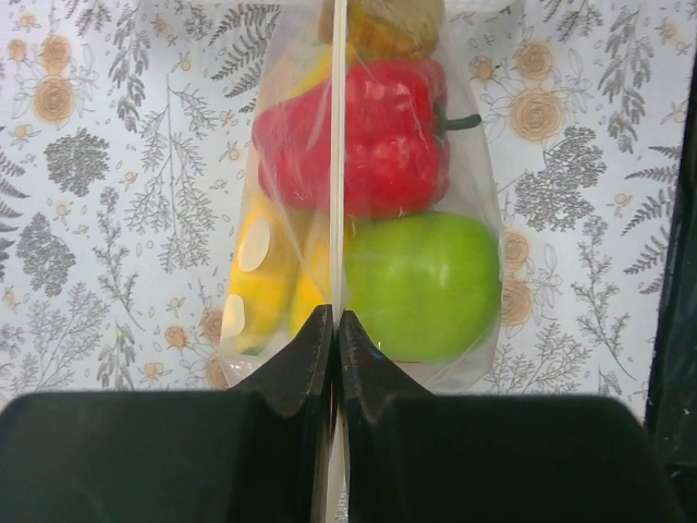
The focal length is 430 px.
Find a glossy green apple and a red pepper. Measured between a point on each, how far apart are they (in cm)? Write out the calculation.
Glossy green apple: pixel (422, 271), depth: about 18.6 cm
Red pepper: pixel (398, 151), depth: about 17.5 cm
Gap across the image: about 5.1 cm
Depth gap = 18.6 - 17.5 = 1.1 cm
Distance = sqrt(gap across the image^2 + depth gap^2) = sqrt(5.1^2 + 1.1^2) = 5.2 cm
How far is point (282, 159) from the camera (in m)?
0.194
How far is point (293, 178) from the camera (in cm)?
19.1
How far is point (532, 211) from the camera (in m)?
0.331
